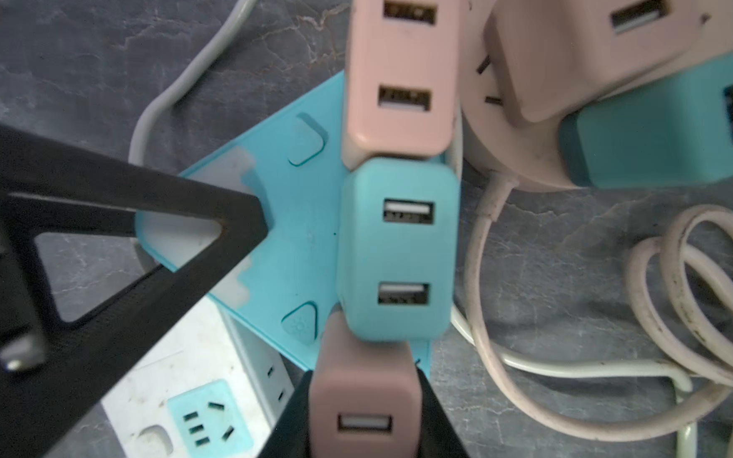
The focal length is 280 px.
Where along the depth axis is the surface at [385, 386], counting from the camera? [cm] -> 6.2 cm
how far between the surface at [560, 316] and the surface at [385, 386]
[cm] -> 12.8 cm
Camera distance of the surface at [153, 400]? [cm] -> 12.8 cm
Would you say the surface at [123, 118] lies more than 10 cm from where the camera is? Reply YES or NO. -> YES
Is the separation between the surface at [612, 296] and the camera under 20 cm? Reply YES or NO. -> YES
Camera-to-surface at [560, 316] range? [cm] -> 14.7 cm
